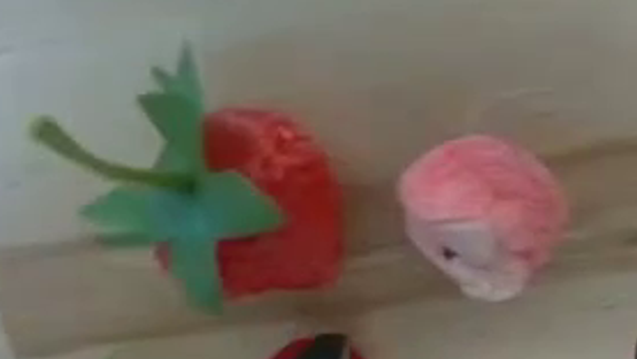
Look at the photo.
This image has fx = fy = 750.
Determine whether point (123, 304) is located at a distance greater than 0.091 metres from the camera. yes
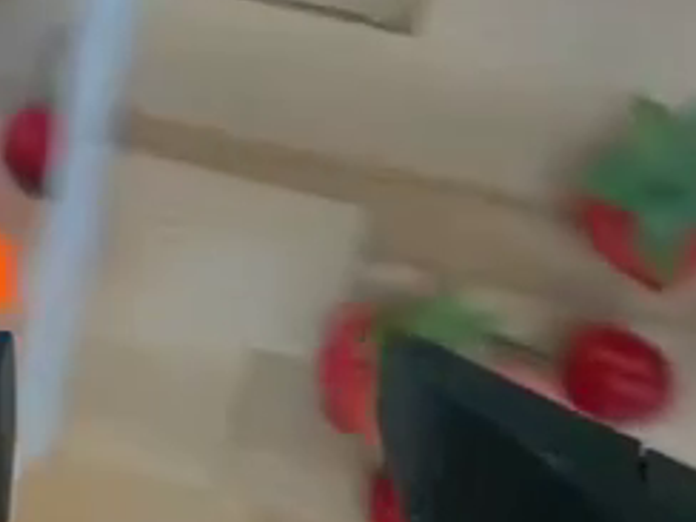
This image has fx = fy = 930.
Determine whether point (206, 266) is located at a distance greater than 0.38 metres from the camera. no
